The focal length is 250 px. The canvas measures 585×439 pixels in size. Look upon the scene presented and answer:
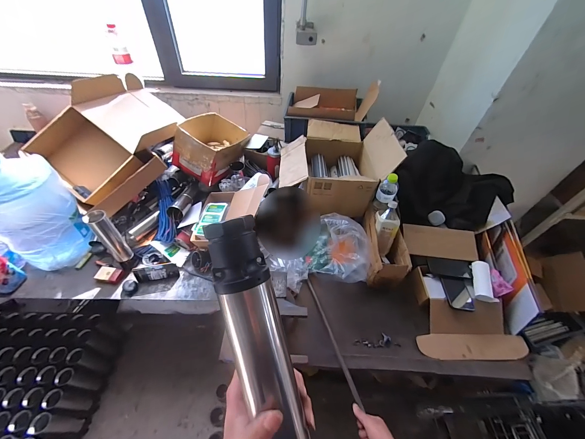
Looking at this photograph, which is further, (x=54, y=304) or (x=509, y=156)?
(x=54, y=304)

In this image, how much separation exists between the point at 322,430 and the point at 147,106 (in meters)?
1.900

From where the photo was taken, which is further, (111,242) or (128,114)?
(128,114)

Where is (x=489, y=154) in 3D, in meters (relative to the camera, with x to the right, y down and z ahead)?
(1.000, -0.329, 1.257)

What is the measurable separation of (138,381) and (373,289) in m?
1.325

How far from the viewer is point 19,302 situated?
1.567 metres

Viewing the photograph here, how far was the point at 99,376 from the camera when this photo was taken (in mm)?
1273

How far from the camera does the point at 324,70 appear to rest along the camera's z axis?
4.514ft

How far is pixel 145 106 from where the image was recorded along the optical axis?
1.335 m

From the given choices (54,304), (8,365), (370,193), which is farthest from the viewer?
(54,304)

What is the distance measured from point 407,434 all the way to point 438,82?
187.7 cm

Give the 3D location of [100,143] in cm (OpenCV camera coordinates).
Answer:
(-93.1, -37.1, 120.2)

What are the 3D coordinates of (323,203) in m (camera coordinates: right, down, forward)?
(0.120, -0.063, 0.974)

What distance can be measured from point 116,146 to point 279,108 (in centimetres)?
91.6

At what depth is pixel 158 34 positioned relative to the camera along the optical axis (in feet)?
4.424

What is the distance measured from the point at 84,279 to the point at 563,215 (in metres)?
2.538

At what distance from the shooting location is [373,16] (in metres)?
1.179

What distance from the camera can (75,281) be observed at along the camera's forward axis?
1.043 metres

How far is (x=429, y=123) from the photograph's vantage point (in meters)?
1.525

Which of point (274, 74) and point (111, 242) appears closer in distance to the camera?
point (111, 242)

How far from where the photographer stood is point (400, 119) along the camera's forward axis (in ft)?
5.568

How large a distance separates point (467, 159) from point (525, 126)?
0.910 feet

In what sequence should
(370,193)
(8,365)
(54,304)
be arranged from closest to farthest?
(370,193) → (8,365) → (54,304)
